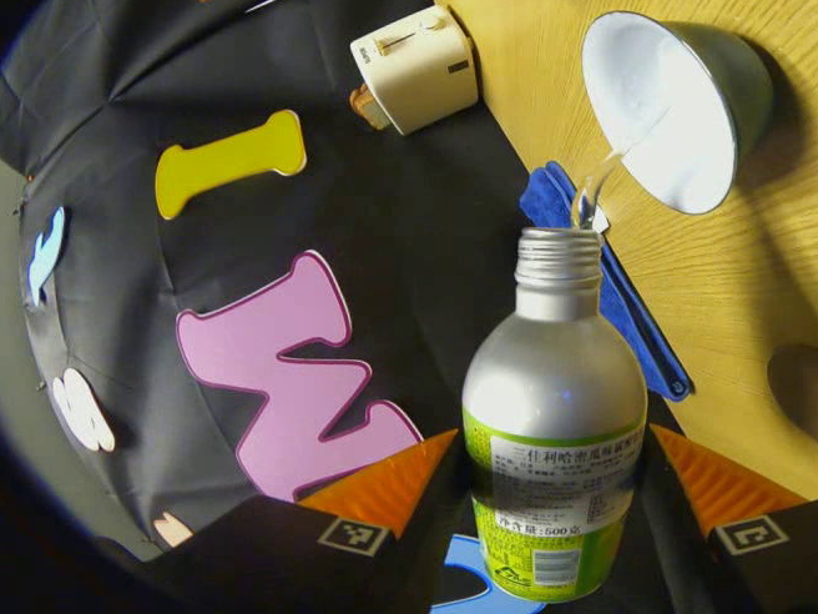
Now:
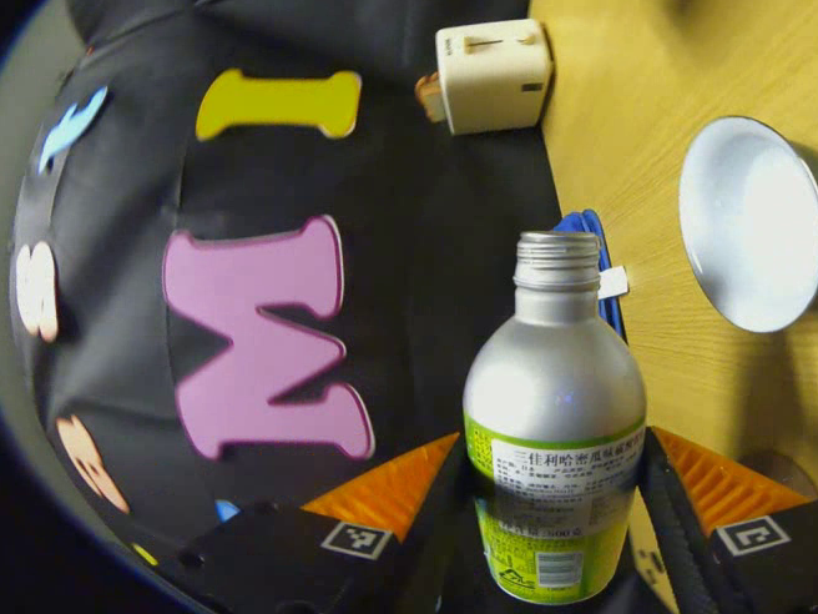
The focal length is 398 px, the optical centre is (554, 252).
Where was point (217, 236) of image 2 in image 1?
[218, 303]
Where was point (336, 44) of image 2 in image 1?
[259, 88]
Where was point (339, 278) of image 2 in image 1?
[342, 304]
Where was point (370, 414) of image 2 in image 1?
[414, 421]
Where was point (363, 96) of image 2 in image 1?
[304, 128]
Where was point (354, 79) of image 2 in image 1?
[290, 115]
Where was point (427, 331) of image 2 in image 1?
[442, 327]
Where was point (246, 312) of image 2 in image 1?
[269, 363]
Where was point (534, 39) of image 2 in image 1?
[443, 22]
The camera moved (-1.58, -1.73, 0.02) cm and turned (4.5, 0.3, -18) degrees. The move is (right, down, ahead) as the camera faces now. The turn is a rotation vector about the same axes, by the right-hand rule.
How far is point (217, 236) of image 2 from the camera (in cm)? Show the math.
Same point in image 1: (218, 303)
Lens distortion: too large to triangulate
Depth by eye: about 40.8 cm
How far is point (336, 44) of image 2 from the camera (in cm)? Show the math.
Same point in image 1: (259, 88)
Lens distortion: too large to triangulate
Depth by eye: about 48.8 cm
